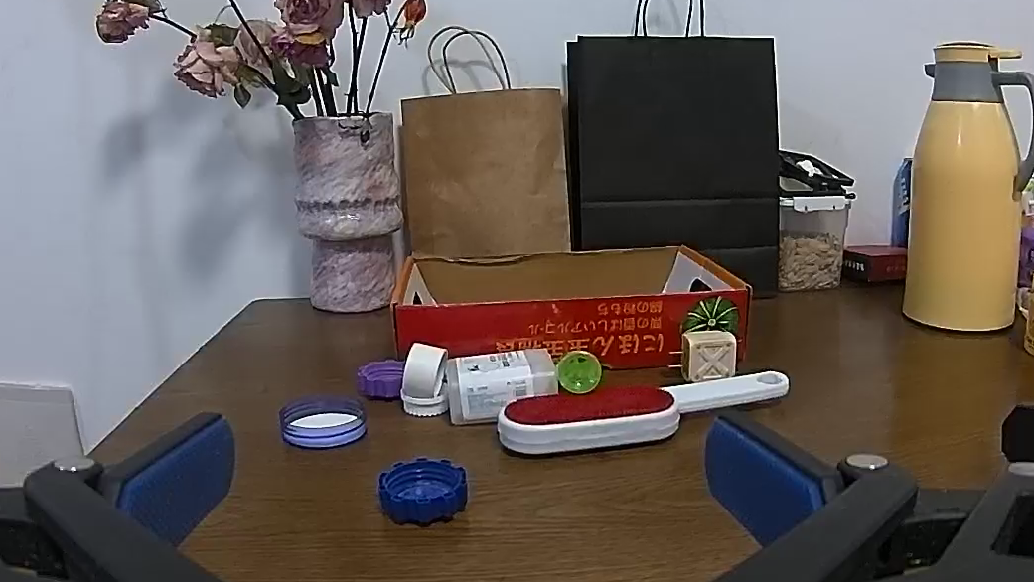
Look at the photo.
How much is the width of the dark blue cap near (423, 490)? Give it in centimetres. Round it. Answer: 5cm
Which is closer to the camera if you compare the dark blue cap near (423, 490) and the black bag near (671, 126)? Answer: the dark blue cap
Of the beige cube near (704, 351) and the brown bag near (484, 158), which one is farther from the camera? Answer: the brown bag
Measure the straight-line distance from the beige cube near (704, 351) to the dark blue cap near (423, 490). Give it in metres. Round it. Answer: 0.30m
